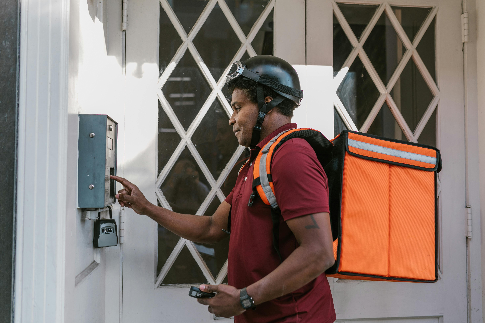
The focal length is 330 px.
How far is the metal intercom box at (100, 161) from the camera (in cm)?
136.5
